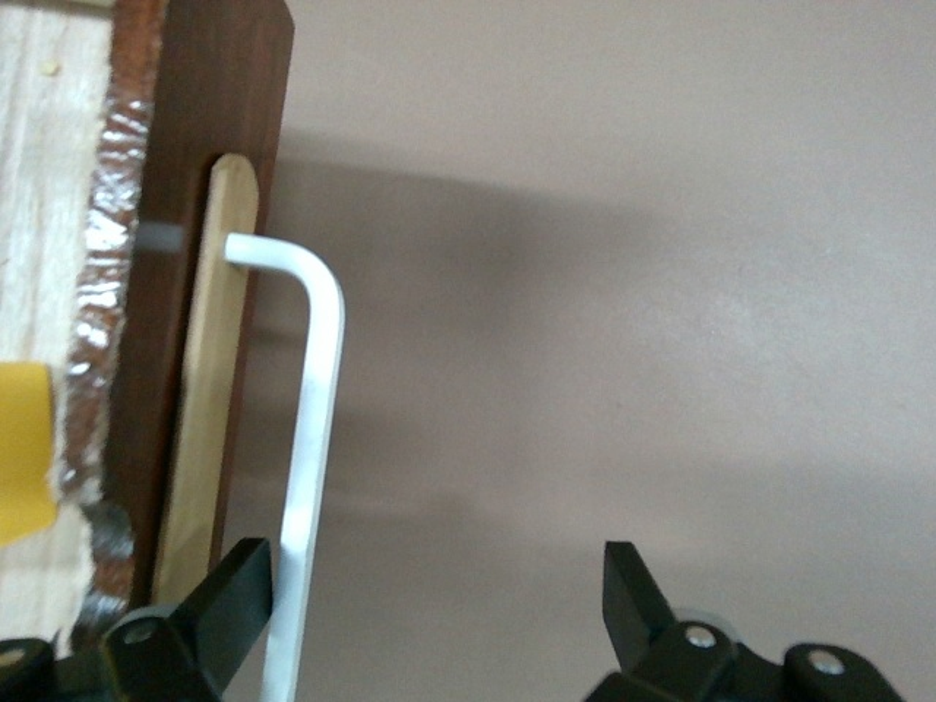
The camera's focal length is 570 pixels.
Figure out whether the yellow block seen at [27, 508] lies left or right of the hand. Answer: left
